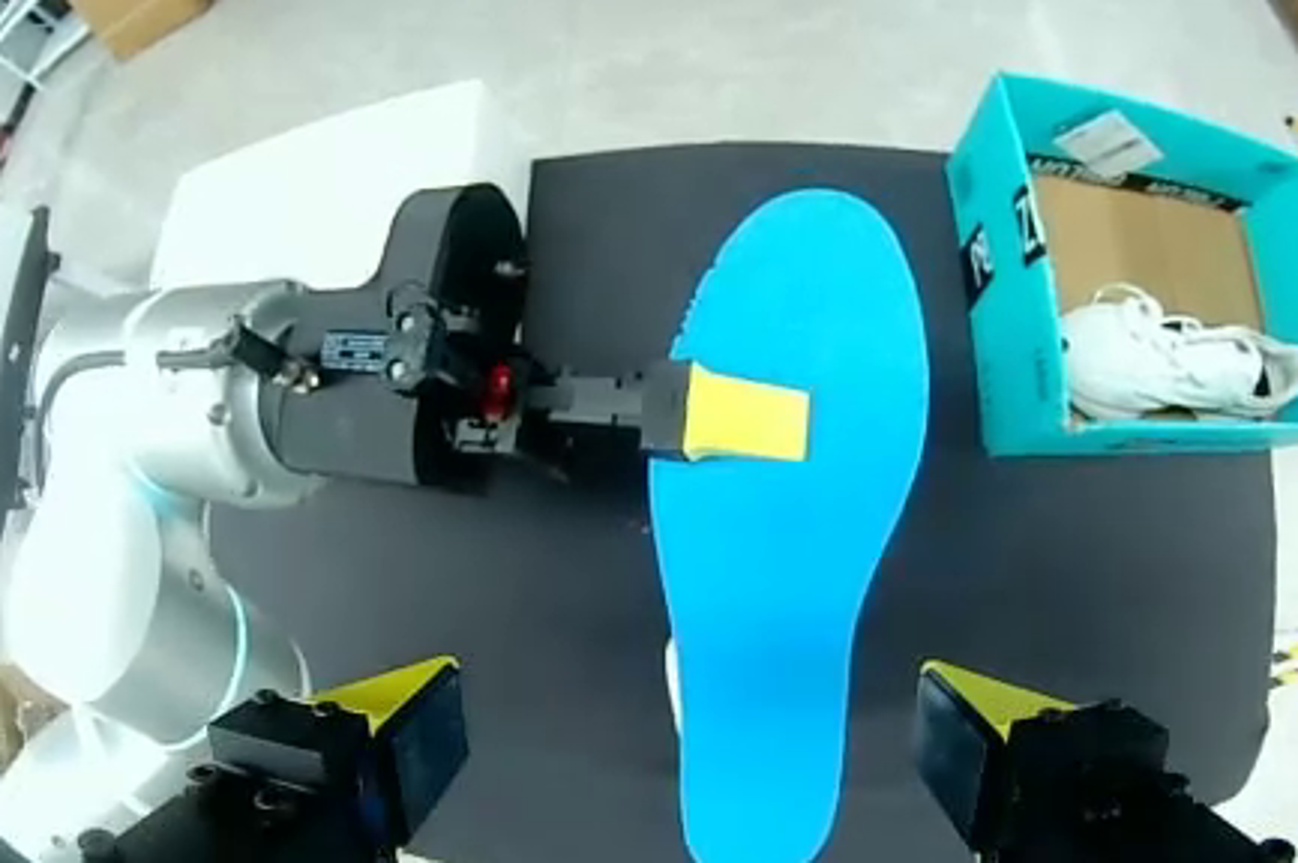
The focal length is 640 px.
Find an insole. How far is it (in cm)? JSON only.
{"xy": [804, 304], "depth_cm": 20.7}
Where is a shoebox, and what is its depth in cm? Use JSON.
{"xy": [1086, 190], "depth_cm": 52.3}
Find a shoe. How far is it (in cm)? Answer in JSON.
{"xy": [1131, 358], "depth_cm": 43.4}
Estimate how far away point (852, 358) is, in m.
0.203
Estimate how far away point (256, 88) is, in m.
1.611
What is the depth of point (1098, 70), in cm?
133.8
